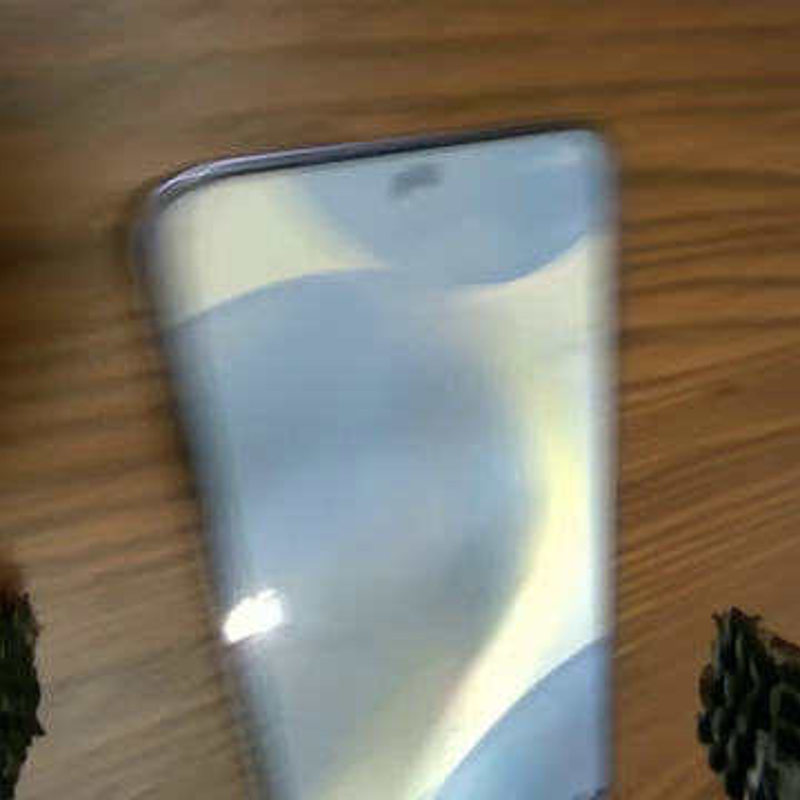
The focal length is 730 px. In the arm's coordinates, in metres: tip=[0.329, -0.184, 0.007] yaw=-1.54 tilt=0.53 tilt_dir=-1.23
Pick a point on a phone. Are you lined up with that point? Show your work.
Phone: pixel (381, 276)
Where the gripper would land: (305, 583)
Error right in the picture ≈ 0.012 m
Error up in the picture ≈ 0.047 m
Picture right, in the arm's axes = (cos(yaw), sin(yaw)) = (cos(-1.54), sin(-1.54)) = (0.031, -1.000)
Picture up, in the arm's axes = (-sin(yaw), cos(yaw)) = (1.000, 0.031)
Move = error right × picture right + error up × picture up = 0.012 × (0.031, -1.000) + 0.047 × (1.000, 0.031) = (0.047, -0.011) m
Target = tip + move = (0.329, -0.184) + (0.047, -0.011) = (0.376, -0.195) m
Length of the move = √(0.047² + (-0.011)²) = 0.048 m
Lined up (within 0.02 m)? 0.048 ≥ 0.02, so no
